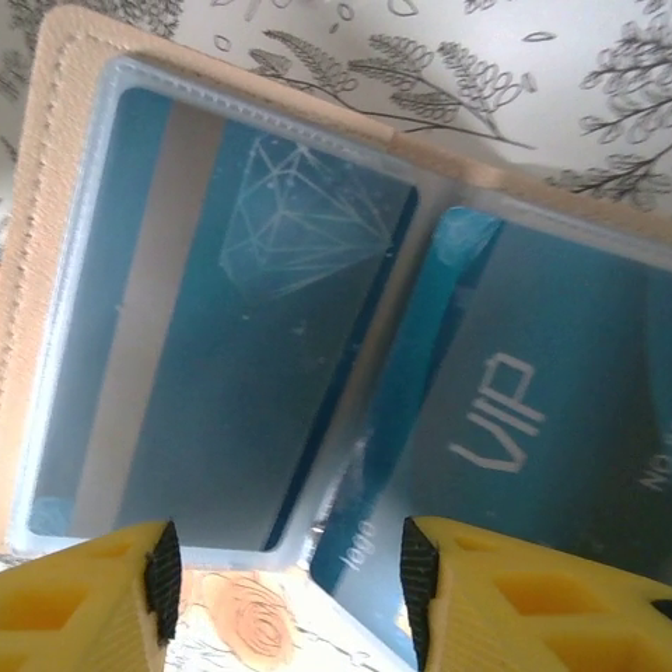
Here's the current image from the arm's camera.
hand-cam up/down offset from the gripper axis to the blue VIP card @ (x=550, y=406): 0.9in up
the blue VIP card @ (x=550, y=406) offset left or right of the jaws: 1.7in right
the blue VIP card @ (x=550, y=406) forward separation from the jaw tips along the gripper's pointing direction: 0.2in
